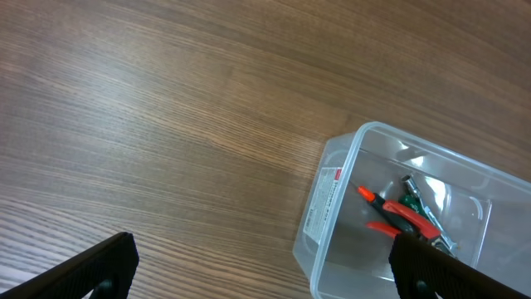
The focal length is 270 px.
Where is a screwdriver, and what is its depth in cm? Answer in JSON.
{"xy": [397, 221], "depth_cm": 35.4}
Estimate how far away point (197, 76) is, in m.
0.328
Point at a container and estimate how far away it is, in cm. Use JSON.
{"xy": [476, 198], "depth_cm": 40.8}
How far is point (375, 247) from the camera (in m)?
0.372
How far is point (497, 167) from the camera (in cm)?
41.7
